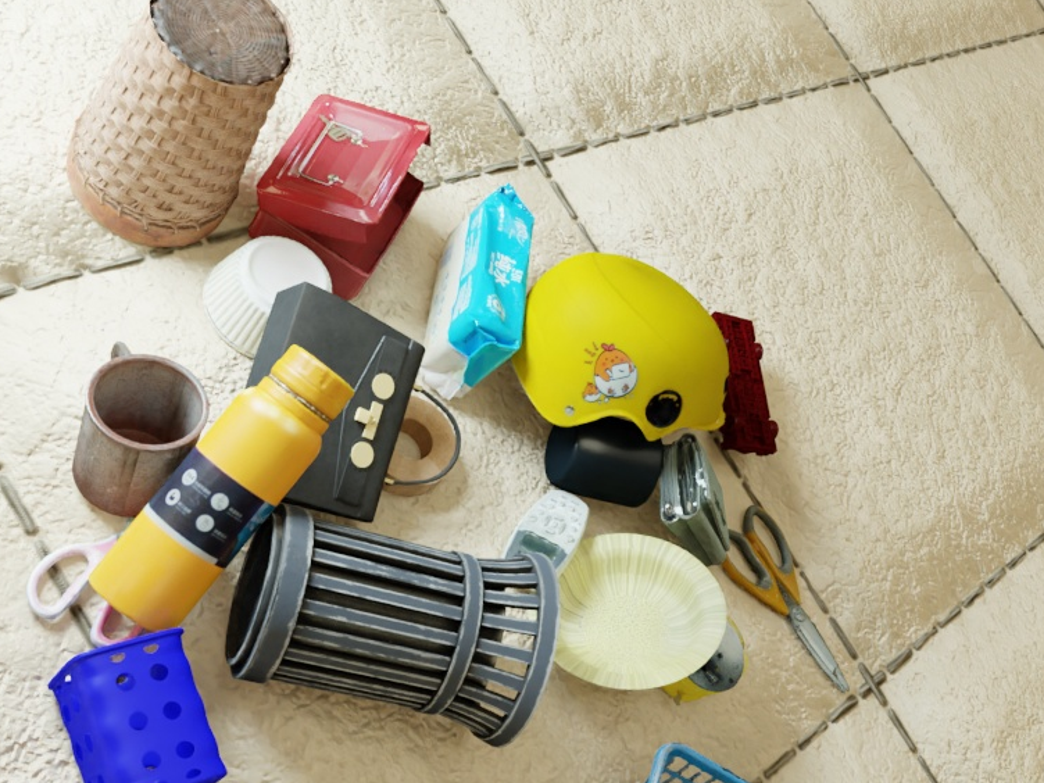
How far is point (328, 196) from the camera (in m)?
1.18
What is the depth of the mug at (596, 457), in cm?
128.5
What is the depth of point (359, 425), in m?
1.08
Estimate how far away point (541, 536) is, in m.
1.20
